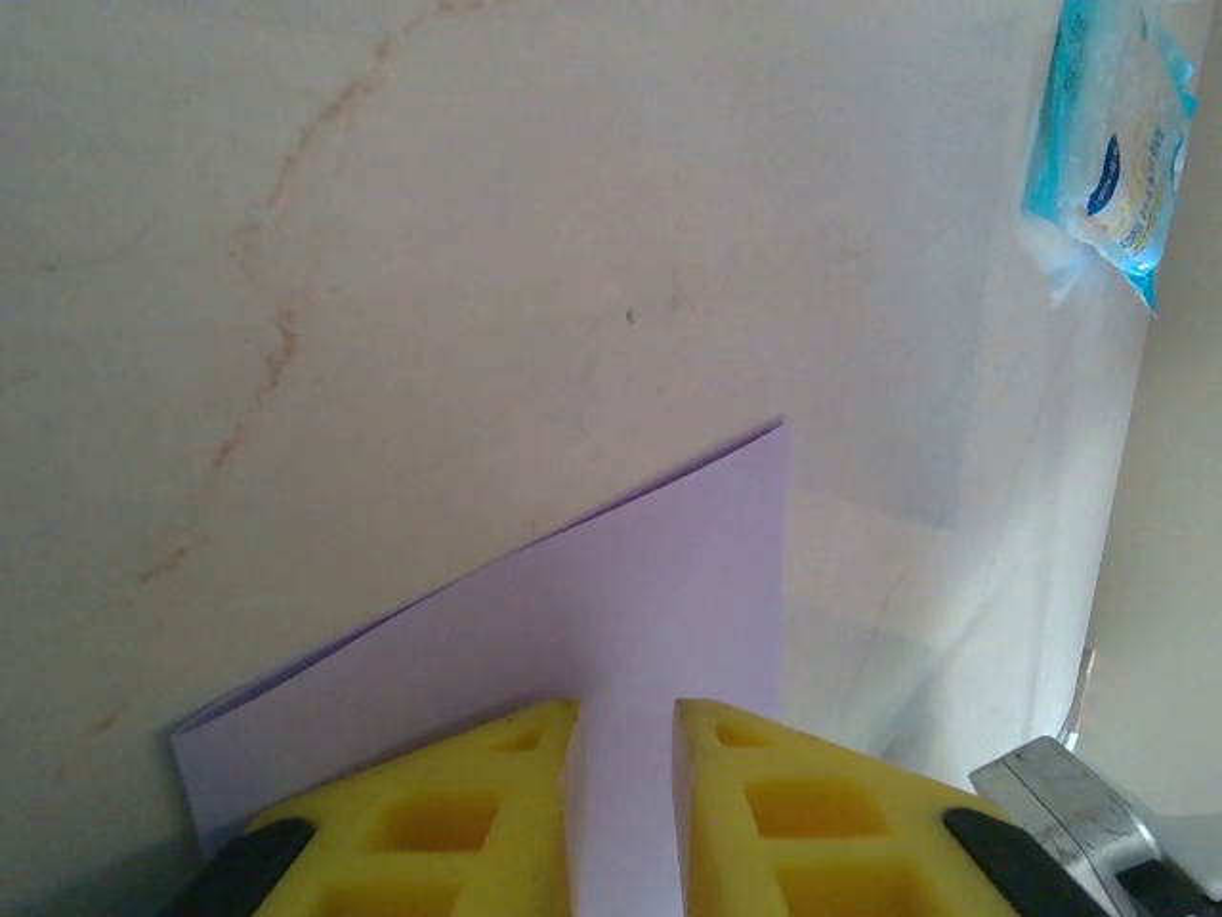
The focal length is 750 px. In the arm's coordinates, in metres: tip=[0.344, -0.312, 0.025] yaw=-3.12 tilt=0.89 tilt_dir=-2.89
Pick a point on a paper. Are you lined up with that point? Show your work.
Paper: pixel (575, 612)
Going straight down, the gripper lands at: (574, 711)
Offset right in the image ≈ 0.000 m
Offset up in the image ≈ 0.014 m
Image right, in the arm's axes = (cos(yaw), sin(yaw)) = (cos(-3.12), sin(-3.12)) = (-1.000, -0.022)
Image up, in the arm's axes = (-sin(yaw), cos(yaw)) = (0.022, -1.000)
Move = offset right * image right + offset up * image up = 0.000 * (-1.000, -0.022) + 0.014 * (0.022, -1.000) = (0.000, -0.014) m
Target = tip + move = (0.344, -0.312) + (0.000, -0.014) = (0.344, -0.326) m
Distance to move = sqrt(0.000^2 + (-0.014)^2) = 0.014 m
Lined up (within 0.02 m)? 0.014 < 0.02, so yes
